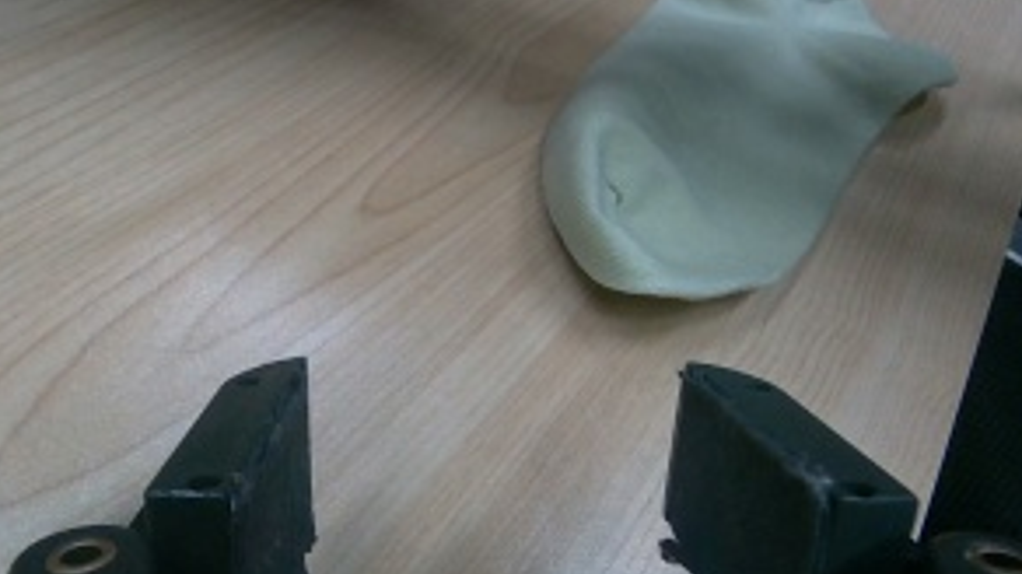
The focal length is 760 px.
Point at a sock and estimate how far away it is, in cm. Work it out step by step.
Pixel: (719, 124)
Edges: (620, 41), (825, 216)
Size in the image = √((825 - 620)² + (216 - 41)²) = 270 px
Real size ≈ 7.4 cm
Distance = focal length × real size / size in the image = 760 × 7.4 / 270 = 20.8 cm
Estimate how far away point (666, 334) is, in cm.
16.0
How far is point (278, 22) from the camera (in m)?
0.187
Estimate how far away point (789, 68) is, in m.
0.221
